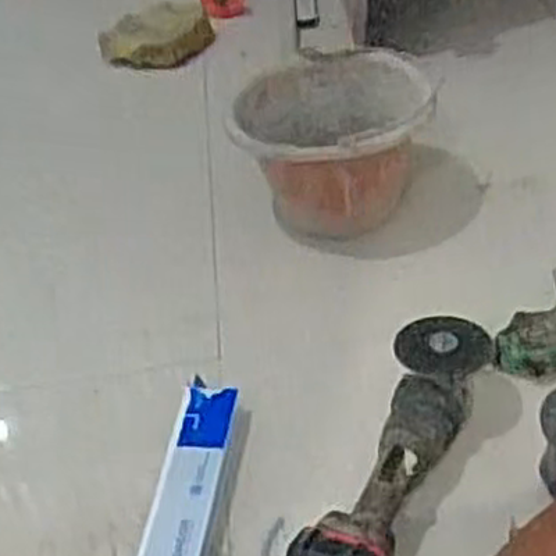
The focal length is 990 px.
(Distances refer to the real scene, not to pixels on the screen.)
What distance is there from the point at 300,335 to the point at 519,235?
1.010 feet

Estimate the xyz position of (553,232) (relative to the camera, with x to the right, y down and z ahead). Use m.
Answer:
(0.351, -0.057, 1.267)

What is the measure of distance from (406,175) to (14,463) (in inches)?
23.75

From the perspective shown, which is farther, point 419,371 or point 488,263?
point 488,263

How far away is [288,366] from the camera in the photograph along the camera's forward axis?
1.228 meters

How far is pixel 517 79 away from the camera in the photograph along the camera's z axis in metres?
1.479

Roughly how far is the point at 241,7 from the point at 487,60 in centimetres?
49.8

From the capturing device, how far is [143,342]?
1.207 metres

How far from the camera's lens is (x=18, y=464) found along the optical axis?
1113mm

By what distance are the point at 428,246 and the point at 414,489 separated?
0.406m

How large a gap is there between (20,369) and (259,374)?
287mm

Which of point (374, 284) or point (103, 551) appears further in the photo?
point (374, 284)

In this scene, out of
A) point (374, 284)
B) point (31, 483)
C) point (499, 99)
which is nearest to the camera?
point (31, 483)

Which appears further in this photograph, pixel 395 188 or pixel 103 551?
pixel 395 188

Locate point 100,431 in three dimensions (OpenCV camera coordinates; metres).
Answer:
(-0.211, 0.183, 1.176)

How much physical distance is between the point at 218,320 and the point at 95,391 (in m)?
0.172

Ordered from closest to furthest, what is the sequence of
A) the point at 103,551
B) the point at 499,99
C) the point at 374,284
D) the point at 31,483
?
the point at 103,551, the point at 31,483, the point at 374,284, the point at 499,99

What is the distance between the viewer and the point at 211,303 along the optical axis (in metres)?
1.222

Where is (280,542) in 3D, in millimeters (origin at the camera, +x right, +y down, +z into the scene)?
(2, 260, 955)

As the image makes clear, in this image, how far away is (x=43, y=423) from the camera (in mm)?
1164

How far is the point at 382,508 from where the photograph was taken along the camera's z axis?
91.3 centimetres

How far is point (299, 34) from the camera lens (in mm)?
1650

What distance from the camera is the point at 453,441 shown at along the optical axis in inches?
39.29
